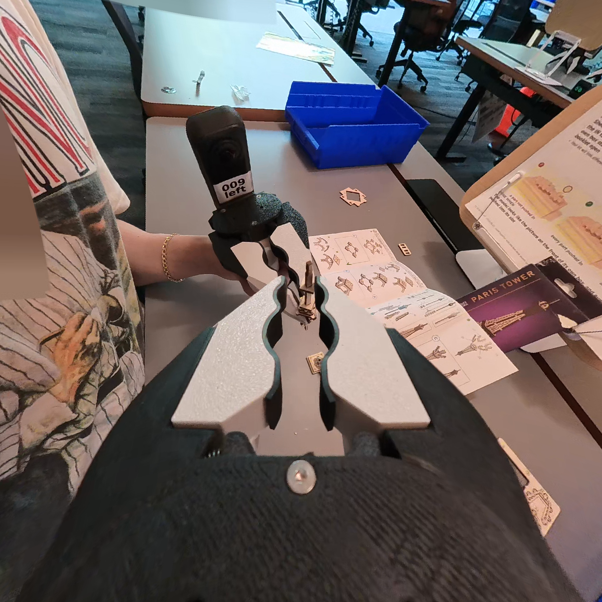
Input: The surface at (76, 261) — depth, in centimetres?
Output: The depth is 19.6 centimetres.
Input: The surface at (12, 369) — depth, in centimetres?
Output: The depth is 15.3 centimetres.
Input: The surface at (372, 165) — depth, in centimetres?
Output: The depth is 66.4 centimetres.
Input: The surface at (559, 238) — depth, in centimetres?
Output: The depth is 35.0 centimetres.
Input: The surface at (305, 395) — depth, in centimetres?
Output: The depth is 33.1 centimetres.
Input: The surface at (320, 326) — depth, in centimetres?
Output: The depth is 10.9 centimetres.
